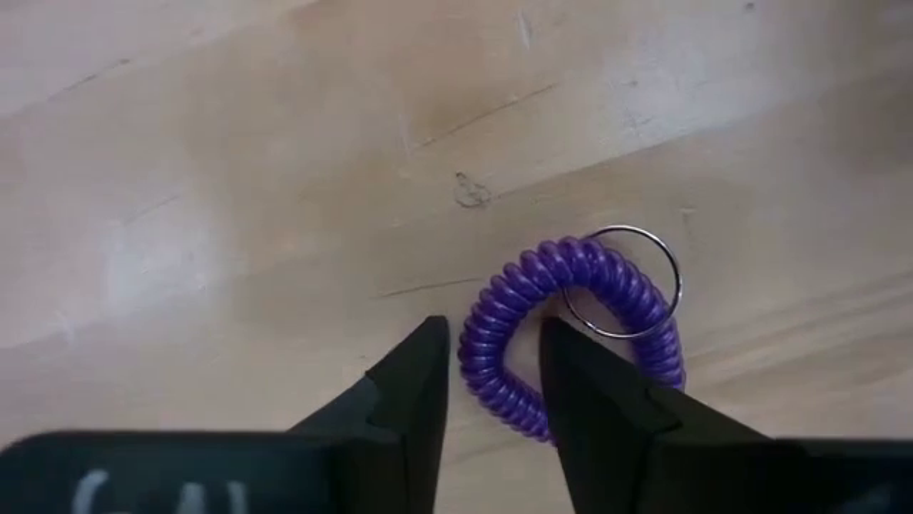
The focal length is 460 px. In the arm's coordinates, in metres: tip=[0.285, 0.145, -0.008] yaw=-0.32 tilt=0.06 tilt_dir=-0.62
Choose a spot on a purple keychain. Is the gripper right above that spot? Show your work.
Purple keychain: at (488, 326)
Spot straight below the gripper: (503, 342)
Error right in the image ≈ -0.005 m
Error up in the image ≈ 0.012 m
Image right, in the arm's axes = (cos(yaw), sin(yaw)) = (cos(-0.32), sin(-0.32)) = (0.949, -0.315)
Image up, in the arm's axes = (-sin(yaw), cos(yaw)) = (0.315, 0.949)
Move = error right · image right + error up · image up = -0.005 · (0.949, -0.315) + 0.012 · (0.315, 0.949) = (-0.001, 0.013) m
New position = tip + move = (0.285, 0.145) + (-0.001, 0.013) = (0.284, 0.158) m
Length of the move = √((-0.001)² + 0.013²) = 0.013 m
Lined up (within 0.02 m)? 0.013 < 0.02, so yes
